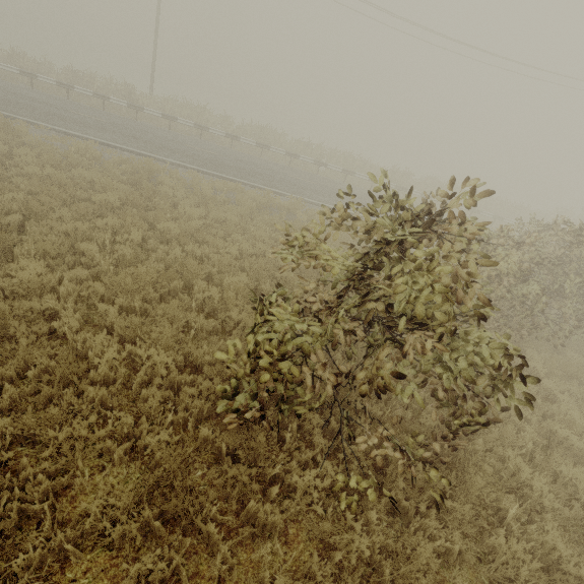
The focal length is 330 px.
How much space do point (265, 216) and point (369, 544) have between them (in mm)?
10245

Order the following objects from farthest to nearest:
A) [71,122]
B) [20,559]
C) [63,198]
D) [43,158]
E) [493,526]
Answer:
[71,122]
[43,158]
[63,198]
[493,526]
[20,559]

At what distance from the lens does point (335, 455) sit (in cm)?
486

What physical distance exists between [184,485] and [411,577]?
2712mm

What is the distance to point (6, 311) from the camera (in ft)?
15.2

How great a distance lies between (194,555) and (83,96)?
27.2 meters

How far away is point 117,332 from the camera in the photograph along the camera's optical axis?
17.7 ft

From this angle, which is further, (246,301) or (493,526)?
(246,301)

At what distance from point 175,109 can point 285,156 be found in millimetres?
8744

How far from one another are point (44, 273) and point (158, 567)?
17.1 feet

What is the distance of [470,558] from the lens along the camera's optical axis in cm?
393

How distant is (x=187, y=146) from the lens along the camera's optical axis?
689 inches

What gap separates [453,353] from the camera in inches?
144

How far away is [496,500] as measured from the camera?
493 cm

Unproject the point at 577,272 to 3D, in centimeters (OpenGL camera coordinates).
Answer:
(829, 56, -961)

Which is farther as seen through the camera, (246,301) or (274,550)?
(246,301)

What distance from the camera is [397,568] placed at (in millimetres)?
3672

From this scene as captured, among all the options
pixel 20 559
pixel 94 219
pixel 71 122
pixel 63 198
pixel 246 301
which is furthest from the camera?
pixel 71 122

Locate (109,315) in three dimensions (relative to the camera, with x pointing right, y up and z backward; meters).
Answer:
(-3.15, -0.40, -5.54)

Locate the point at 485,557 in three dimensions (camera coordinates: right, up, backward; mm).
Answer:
(2543, -3481, -4251)

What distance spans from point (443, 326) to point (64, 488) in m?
4.55

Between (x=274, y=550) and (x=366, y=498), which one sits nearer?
(x=274, y=550)
